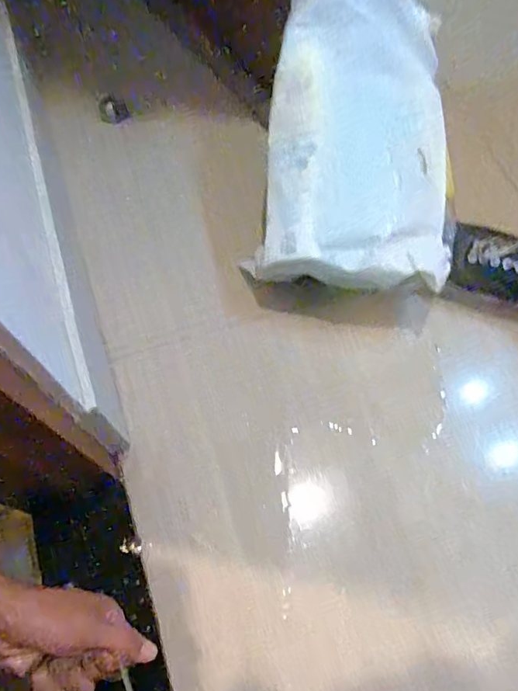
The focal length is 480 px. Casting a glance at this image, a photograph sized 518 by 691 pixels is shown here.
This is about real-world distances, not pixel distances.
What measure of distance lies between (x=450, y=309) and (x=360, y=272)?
0.152 m

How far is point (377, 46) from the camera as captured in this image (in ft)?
2.009

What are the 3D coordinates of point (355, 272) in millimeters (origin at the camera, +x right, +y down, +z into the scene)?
(106, -76, 539)

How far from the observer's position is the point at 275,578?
470mm

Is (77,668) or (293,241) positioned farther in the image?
(293,241)

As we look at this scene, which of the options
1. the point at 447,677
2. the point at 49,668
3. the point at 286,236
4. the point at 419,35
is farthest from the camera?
the point at 419,35

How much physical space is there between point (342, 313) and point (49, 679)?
470 millimetres

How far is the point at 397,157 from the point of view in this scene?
0.575 m

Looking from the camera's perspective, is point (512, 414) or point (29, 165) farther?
point (512, 414)

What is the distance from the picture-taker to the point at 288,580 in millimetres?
469

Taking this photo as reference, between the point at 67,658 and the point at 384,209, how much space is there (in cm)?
52.4

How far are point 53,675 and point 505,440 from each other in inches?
22.38

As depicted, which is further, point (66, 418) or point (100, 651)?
point (66, 418)

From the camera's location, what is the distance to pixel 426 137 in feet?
1.923

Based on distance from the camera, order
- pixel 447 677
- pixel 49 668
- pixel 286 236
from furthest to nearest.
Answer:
pixel 286 236
pixel 447 677
pixel 49 668

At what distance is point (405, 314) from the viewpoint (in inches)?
23.69

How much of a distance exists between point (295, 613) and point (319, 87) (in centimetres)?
57.0

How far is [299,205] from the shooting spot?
0.558 meters

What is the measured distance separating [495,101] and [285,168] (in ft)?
1.528

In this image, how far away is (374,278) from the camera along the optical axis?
54.5 cm

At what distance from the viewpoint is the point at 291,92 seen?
58.2 centimetres

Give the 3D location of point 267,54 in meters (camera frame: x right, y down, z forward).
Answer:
(0.010, -0.299, 0.556)

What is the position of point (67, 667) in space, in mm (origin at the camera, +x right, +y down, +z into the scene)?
(-146, 245, 336)
